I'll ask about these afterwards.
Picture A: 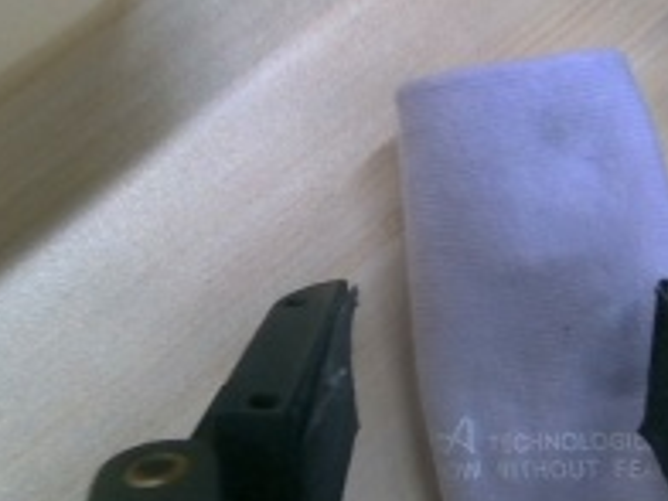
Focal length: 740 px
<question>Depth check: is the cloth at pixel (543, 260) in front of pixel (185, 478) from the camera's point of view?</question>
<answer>no</answer>
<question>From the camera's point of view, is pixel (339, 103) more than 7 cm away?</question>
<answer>yes</answer>
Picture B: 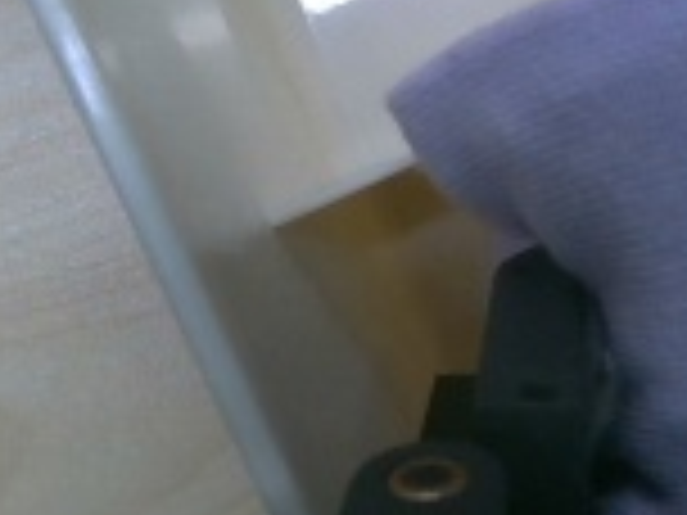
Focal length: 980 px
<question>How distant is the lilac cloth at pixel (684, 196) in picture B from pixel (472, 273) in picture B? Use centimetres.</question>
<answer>6.6</answer>
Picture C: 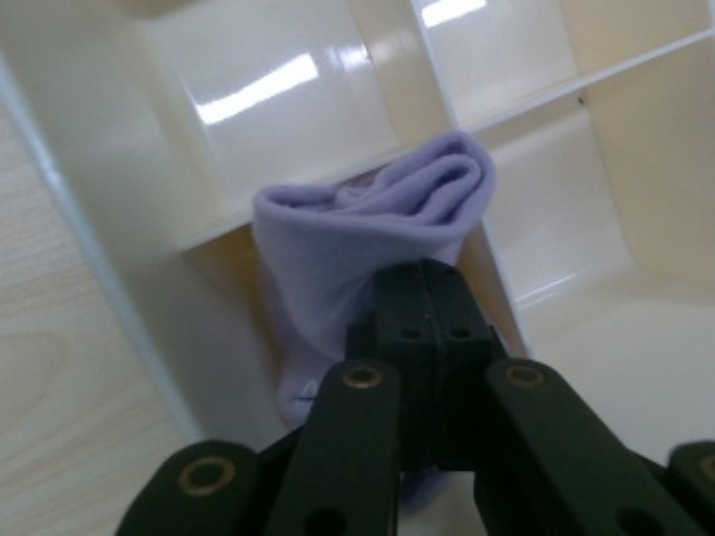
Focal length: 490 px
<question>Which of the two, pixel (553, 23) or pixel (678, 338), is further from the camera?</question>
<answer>pixel (553, 23)</answer>
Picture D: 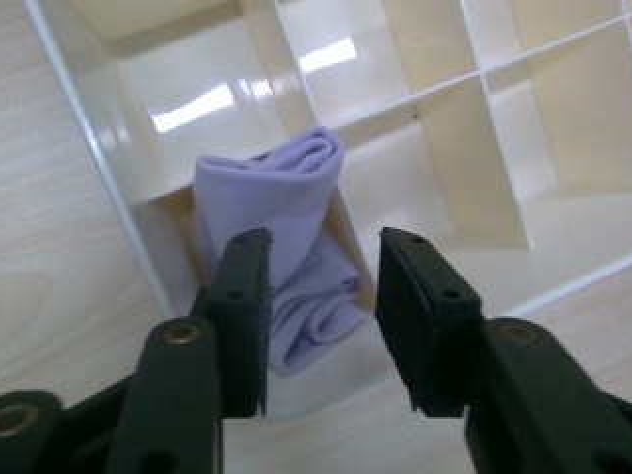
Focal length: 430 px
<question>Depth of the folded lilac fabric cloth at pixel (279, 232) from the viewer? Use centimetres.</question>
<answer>12.4</answer>
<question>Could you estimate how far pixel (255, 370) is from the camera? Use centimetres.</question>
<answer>7.4</answer>
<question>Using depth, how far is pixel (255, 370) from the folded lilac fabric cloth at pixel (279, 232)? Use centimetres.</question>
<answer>5.6</answer>
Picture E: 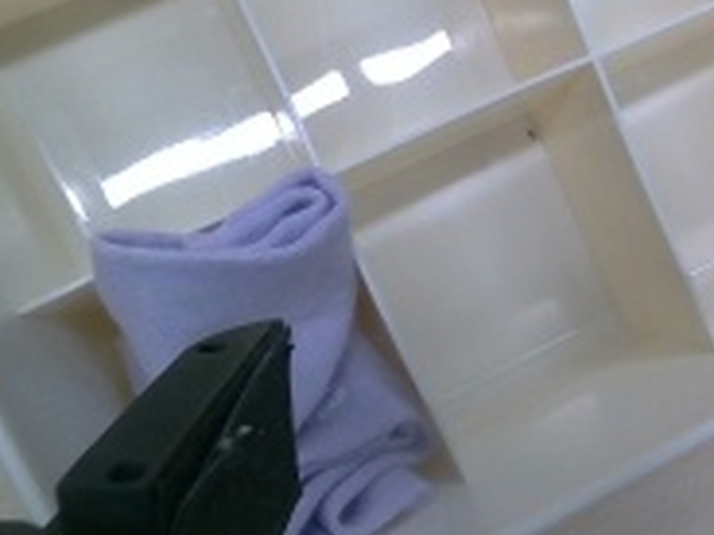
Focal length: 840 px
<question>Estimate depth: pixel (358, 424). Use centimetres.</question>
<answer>16.1</answer>
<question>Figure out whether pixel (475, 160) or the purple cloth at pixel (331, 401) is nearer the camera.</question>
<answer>purple cloth at pixel (331, 401)</answer>
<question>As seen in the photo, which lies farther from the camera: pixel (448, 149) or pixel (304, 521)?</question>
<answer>pixel (448, 149)</answer>
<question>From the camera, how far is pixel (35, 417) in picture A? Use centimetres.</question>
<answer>12.3</answer>
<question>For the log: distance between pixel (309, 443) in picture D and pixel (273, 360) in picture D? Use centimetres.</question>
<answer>9.0</answer>
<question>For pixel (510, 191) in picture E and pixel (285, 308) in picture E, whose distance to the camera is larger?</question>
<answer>pixel (510, 191) in picture E</answer>
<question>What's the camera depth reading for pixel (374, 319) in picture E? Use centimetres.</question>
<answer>16.2</answer>
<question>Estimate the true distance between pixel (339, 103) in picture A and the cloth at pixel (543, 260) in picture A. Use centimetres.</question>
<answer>6.1</answer>
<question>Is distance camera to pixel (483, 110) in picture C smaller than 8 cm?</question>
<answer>no</answer>
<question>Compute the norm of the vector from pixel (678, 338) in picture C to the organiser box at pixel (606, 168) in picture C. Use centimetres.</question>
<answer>5.7</answer>
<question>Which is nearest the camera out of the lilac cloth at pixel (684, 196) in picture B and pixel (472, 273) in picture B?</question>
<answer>lilac cloth at pixel (684, 196) in picture B</answer>
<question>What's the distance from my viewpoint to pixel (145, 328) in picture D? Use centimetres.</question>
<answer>17.2</answer>
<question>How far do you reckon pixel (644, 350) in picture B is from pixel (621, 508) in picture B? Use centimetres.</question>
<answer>1.7</answer>
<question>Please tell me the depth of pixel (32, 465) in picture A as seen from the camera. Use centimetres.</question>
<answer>12.1</answer>
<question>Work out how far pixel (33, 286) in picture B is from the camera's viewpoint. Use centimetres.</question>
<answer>15.1</answer>
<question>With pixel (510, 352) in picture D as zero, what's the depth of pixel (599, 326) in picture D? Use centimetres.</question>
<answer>16.2</answer>
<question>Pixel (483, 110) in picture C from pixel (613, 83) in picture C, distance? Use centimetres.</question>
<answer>3.4</answer>
